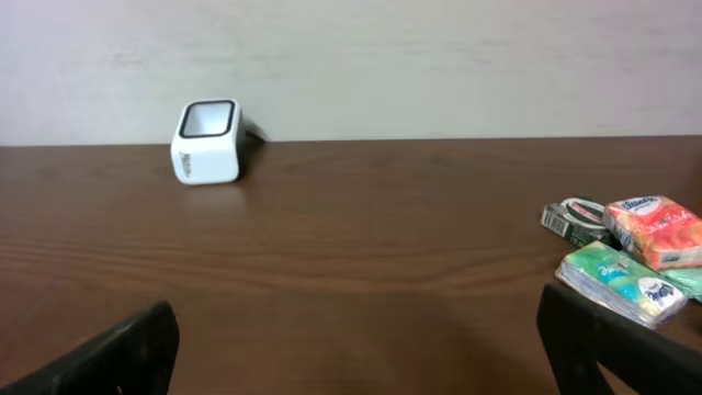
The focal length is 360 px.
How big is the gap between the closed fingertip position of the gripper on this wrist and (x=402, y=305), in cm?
22.6

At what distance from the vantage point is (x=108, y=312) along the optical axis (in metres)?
0.314

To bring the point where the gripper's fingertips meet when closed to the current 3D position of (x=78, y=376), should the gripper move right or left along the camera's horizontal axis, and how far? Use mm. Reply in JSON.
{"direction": "left", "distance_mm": 47}

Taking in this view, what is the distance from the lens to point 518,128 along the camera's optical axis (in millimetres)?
587

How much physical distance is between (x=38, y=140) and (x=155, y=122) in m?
0.241

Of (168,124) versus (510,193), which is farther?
(168,124)

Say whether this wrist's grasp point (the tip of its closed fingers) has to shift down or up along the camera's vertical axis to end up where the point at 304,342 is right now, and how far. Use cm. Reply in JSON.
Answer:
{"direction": "down", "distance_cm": 8.1}

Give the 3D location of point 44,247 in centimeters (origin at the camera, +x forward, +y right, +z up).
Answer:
(39.8, -34.3, -5.8)

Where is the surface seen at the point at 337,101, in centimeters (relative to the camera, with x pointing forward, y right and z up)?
(58.0, -1.7, 15.4)

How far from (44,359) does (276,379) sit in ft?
0.616

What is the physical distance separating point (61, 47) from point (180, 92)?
190mm

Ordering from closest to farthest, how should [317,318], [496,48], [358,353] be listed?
[358,353], [317,318], [496,48]

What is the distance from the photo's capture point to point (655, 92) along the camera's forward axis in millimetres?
546

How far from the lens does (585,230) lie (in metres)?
0.350

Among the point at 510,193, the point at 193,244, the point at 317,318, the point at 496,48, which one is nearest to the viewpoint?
the point at 317,318

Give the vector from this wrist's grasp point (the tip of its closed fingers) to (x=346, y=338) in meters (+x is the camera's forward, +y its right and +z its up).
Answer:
(0.187, -0.001, -0.078)

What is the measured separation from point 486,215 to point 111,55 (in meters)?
0.611

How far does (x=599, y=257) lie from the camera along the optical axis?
0.990 feet

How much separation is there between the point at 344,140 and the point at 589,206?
37.1 cm

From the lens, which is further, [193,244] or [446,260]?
[193,244]

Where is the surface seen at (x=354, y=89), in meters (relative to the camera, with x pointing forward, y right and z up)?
(0.569, 0.011, 0.170)

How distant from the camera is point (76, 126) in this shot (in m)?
0.633

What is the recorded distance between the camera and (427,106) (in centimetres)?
57.7

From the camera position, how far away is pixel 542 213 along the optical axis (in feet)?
1.359

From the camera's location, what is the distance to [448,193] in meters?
0.459

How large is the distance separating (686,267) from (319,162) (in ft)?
1.402

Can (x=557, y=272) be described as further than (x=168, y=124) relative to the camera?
No
